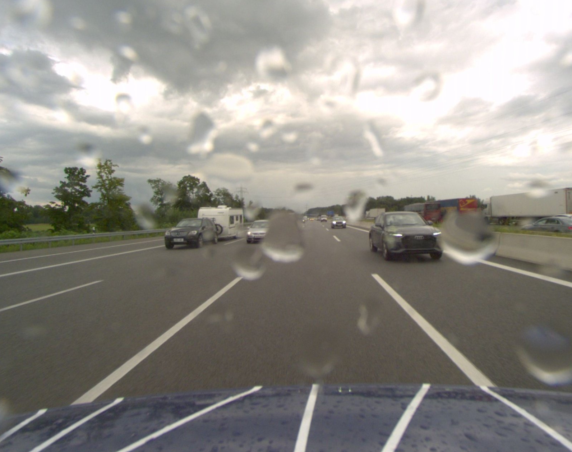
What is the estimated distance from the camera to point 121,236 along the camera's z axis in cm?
3707

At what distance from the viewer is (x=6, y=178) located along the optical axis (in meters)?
30.0

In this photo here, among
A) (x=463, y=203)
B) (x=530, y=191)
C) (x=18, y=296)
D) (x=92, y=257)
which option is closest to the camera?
(x=18, y=296)

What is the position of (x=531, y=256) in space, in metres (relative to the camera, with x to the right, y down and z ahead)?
(7.29, 0.91, 9.01)

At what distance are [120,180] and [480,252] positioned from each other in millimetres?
43199

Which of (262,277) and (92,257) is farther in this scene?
(92,257)

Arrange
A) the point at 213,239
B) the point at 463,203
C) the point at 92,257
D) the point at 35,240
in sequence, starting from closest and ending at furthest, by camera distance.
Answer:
the point at 92,257 < the point at 213,239 < the point at 35,240 < the point at 463,203

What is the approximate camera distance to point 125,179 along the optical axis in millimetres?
44933

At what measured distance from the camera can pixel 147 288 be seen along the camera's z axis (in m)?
8.67

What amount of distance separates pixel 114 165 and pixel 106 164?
96 centimetres

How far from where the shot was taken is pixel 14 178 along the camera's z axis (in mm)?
30381

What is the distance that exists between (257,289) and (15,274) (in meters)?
9.39

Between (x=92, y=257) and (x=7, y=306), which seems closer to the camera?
(x=7, y=306)

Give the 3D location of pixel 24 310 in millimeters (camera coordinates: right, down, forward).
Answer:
(-5121, 1675, 7059)

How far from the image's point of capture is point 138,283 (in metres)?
9.40

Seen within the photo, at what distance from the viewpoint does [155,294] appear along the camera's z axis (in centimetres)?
787

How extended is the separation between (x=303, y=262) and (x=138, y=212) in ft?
133

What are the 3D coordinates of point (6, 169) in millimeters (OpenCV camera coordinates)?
(-23714, -4914, 30492)

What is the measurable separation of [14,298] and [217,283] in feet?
14.9

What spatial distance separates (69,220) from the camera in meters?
40.6

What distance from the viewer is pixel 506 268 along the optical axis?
30.0ft

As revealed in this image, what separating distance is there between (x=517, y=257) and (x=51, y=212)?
41.9 m
